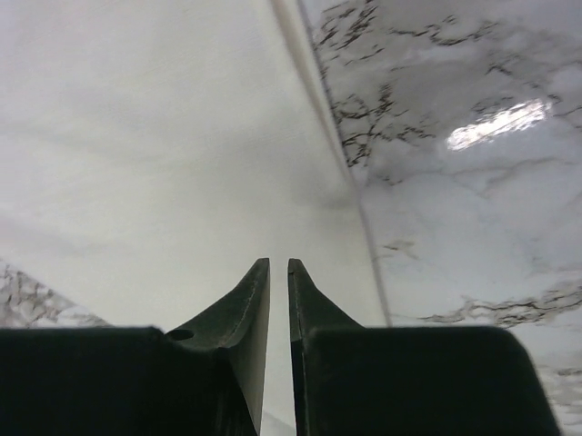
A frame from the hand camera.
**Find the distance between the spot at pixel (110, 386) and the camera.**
1.2 inches

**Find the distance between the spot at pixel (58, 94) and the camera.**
7.1 inches

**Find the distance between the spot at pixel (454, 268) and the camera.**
6.8 inches

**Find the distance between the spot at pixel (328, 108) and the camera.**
5.8 inches

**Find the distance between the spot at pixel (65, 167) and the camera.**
8.1 inches

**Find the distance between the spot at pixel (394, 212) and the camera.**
6.5 inches

